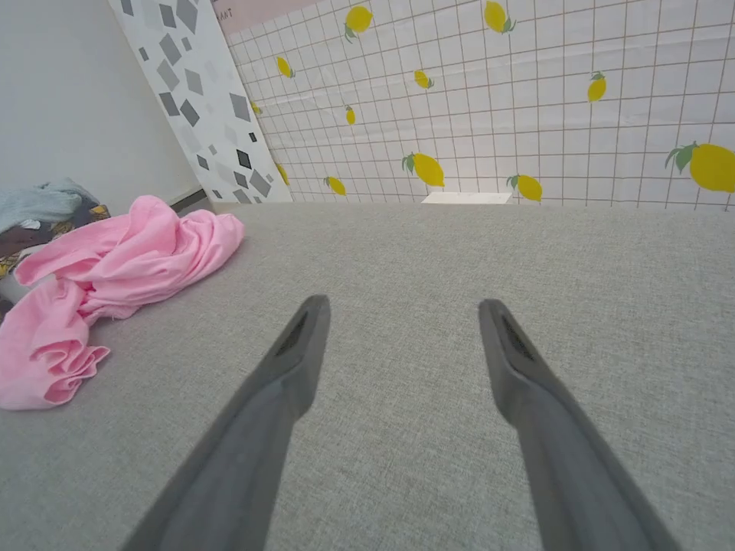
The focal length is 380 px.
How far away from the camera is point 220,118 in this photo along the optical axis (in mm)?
1303

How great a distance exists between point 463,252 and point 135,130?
1982 millimetres

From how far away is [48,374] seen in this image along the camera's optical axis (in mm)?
301

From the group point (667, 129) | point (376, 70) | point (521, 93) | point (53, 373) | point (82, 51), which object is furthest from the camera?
point (82, 51)

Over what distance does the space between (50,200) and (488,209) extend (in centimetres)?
145.5

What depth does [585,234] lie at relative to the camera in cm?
29.0

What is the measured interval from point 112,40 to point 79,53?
0.492ft

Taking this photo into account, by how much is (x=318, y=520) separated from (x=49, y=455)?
0.216 m

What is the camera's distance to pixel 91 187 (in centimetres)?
170.6

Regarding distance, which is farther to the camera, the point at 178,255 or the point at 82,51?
the point at 82,51

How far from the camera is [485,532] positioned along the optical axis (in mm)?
145

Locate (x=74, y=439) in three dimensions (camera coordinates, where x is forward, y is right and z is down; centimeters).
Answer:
(26.7, -20.1, 11.3)

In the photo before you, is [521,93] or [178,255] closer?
[178,255]

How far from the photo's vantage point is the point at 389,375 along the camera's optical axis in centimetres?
22.1

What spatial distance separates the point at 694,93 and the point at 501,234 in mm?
558

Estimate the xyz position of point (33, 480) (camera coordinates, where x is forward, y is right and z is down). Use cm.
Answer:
(25.1, -21.8, 13.4)

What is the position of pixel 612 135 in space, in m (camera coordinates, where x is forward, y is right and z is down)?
(0.676, 0.463, -0.264)

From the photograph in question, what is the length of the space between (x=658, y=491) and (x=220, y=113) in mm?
1441

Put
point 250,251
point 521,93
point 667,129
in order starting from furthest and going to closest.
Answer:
point 521,93, point 667,129, point 250,251

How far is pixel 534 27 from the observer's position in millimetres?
651

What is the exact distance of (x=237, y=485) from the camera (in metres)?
0.062

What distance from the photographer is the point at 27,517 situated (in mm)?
231
